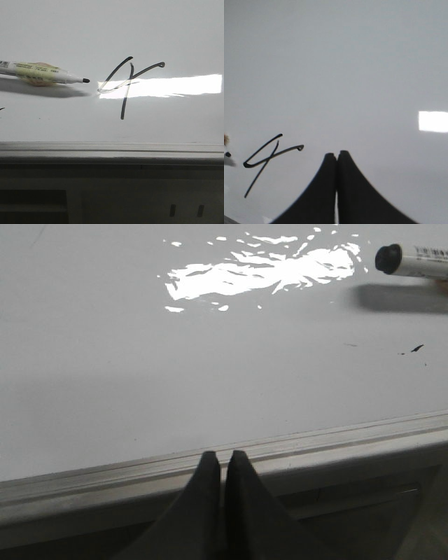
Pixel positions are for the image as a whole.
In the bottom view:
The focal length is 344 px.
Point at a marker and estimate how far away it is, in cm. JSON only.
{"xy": [413, 260], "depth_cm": 19.2}
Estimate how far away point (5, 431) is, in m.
0.173
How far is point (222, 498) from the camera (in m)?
0.113
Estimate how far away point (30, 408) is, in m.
0.177
